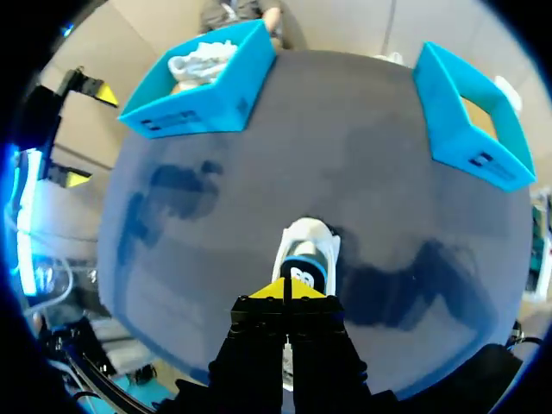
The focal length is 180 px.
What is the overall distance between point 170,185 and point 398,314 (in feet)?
1.82

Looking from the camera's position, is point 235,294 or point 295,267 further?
point 235,294

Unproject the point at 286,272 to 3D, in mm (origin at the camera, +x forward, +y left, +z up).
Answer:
(210, 2, -73)

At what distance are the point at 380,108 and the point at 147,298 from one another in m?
0.73

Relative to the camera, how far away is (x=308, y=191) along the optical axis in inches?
12.22

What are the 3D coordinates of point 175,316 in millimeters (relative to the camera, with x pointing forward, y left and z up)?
(310, 261, -244)

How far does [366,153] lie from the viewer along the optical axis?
1.000 ft

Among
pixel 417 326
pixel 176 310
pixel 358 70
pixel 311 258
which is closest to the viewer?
pixel 311 258

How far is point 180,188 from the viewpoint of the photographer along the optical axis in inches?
13.99

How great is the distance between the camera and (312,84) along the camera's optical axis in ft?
1.14

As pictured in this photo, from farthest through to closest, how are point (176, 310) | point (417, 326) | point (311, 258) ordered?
point (176, 310), point (417, 326), point (311, 258)

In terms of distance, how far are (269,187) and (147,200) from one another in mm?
336

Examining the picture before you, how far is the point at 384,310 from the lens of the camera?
25.7 centimetres

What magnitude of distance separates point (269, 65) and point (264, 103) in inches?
5.94

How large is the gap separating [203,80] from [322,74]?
33.2cm

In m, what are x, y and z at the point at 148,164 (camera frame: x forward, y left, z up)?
(0.392, 0.397, 0.136)

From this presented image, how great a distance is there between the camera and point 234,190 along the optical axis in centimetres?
33.2

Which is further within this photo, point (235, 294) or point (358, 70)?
point (358, 70)

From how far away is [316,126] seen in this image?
0.33 m

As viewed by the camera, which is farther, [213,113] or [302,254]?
[213,113]

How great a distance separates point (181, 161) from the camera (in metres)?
0.37

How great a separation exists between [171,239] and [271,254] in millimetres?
233

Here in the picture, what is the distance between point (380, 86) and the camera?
0.32 m
